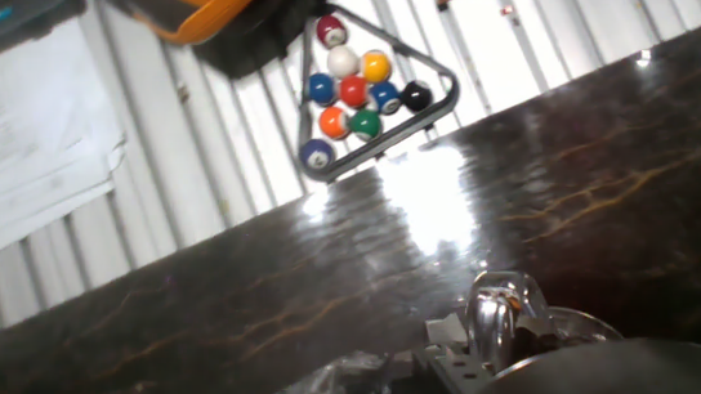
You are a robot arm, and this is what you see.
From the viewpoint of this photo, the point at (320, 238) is 47.1 cm away.
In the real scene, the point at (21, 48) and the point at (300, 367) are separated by 37.9 cm, point to point.
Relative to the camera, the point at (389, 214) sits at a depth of 46.1 cm.
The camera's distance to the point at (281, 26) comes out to 49.8 cm.
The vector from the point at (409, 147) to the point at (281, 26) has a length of 15.1 cm.
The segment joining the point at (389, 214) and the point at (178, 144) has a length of 19.3 cm.
